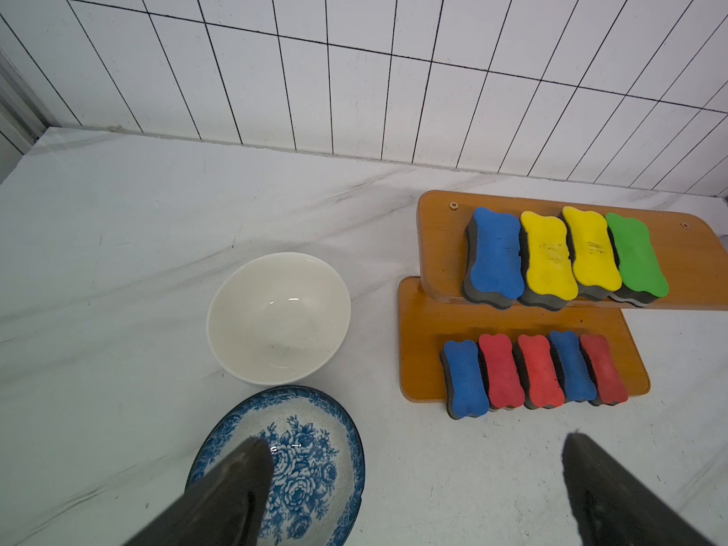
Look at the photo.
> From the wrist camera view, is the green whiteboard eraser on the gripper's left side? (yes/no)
No.
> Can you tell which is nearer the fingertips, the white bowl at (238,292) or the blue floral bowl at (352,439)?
The blue floral bowl.
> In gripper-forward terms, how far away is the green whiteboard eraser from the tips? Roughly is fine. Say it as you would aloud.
Fifteen centimetres.
